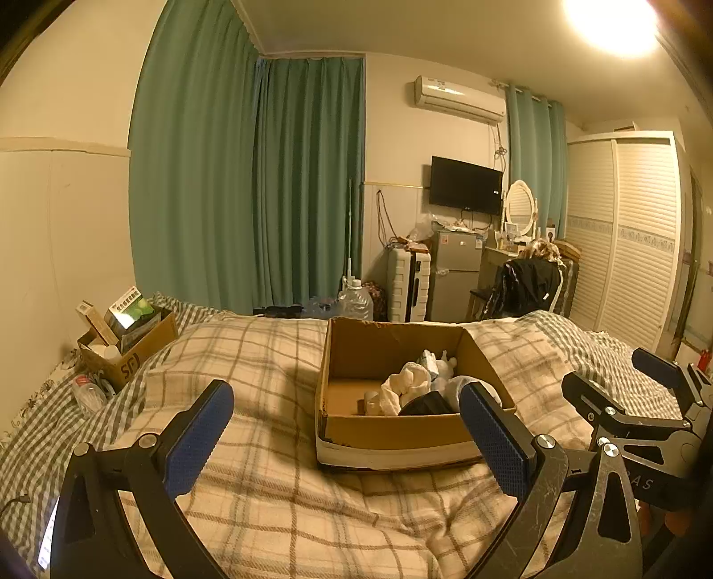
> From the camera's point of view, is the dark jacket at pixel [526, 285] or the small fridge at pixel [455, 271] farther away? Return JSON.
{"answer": "small fridge"}
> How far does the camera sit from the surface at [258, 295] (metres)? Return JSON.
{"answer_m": 2.367}
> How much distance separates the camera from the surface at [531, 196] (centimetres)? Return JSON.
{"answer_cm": 205.0}
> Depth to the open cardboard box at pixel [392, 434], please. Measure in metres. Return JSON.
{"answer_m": 0.238}
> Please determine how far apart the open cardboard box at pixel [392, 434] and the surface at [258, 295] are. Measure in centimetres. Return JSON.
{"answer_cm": 229.4}
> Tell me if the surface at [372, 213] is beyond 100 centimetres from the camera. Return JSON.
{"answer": true}
